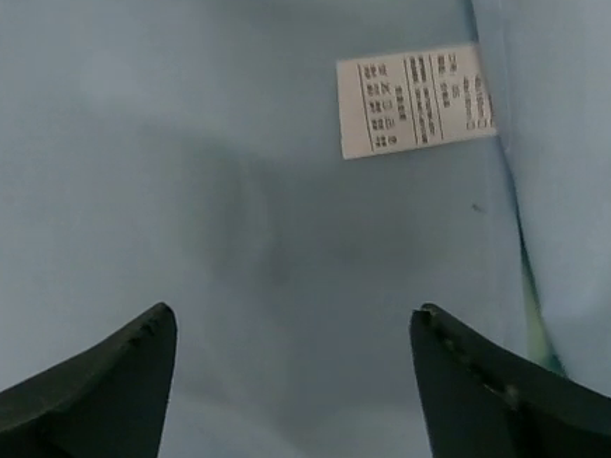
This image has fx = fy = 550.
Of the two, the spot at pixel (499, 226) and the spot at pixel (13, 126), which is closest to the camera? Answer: the spot at pixel (499, 226)
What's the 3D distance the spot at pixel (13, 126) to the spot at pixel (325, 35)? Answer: 130 millimeters
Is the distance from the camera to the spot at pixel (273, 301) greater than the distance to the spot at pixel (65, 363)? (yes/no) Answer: yes
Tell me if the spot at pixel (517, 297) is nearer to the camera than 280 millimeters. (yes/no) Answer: yes
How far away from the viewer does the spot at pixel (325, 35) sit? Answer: 180 millimeters
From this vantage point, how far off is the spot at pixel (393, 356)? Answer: 198 millimeters
